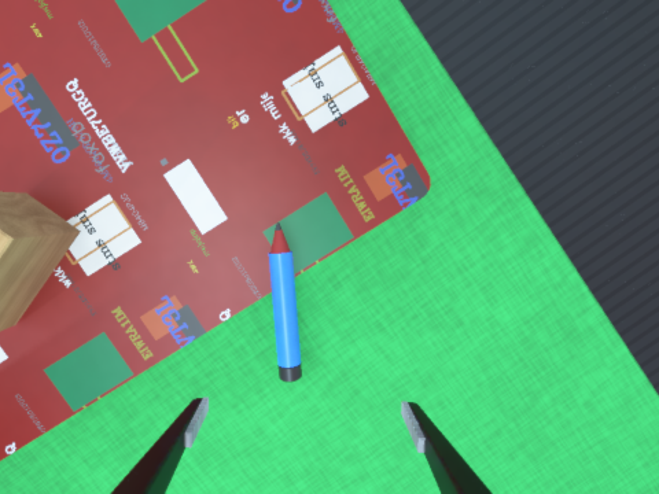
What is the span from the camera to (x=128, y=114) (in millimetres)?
230

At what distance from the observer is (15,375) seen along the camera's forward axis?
0.24 metres

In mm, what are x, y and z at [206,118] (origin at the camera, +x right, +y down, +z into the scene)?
(-75, -78, 235)

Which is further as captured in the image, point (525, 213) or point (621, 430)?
point (621, 430)

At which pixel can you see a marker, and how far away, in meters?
[284,308], 0.237 meters

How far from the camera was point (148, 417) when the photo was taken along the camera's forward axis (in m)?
0.25

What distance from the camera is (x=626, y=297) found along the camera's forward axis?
1.15 metres

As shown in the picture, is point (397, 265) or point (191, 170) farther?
point (397, 265)

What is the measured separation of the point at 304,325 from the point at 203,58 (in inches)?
6.93

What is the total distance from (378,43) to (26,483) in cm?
36.4

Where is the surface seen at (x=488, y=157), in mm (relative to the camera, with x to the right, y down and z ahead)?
(98, -56, 257)

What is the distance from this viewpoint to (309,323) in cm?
25.6

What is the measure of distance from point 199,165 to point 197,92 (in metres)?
0.04

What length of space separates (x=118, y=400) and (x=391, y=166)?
0.759 feet

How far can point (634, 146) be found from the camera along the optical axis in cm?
111.0

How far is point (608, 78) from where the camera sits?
1.08 m

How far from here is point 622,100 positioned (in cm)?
109.5
